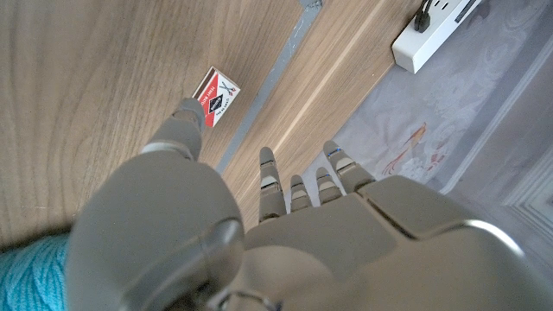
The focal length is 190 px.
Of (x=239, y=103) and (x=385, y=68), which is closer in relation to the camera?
(x=239, y=103)

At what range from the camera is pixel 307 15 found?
21.4cm

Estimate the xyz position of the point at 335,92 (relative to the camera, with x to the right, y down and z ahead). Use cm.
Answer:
(11.4, -11.3, 34.6)

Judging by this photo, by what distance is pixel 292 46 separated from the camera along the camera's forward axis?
9.03 inches

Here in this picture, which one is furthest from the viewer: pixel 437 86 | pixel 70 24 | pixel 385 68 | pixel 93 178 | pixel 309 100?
pixel 385 68

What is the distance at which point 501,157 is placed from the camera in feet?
0.98

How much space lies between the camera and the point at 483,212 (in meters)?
0.30

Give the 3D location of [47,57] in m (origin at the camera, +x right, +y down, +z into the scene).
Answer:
(-0.150, -0.063, 0.129)

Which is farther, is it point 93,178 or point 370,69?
point 370,69

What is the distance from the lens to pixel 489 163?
306 millimetres

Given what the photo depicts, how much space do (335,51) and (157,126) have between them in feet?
0.82

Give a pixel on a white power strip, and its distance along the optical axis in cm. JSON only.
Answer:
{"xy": [436, 26], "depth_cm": 30.0}

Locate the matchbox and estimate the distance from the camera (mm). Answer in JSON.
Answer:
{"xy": [218, 93], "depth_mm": 202}

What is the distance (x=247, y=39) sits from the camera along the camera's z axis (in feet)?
0.64

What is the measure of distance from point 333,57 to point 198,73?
0.643ft

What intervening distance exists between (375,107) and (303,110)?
0.20 metres

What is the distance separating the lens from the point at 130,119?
0.18m

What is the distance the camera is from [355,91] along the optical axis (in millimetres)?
383

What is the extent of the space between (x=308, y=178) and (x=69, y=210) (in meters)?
0.44
